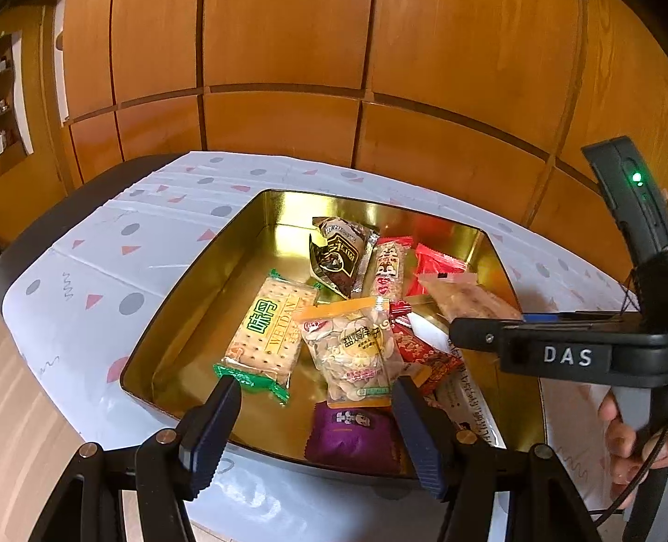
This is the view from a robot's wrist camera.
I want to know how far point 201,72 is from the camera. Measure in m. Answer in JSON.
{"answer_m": 0.495}
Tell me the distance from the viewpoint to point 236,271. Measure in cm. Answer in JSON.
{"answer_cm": 28.5}
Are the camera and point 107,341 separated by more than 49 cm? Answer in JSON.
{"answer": false}
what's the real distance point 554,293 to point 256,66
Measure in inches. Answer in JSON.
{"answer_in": 26.9}
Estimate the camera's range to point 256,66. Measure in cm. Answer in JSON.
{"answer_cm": 47.2}
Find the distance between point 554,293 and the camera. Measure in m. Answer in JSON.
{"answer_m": 0.334}
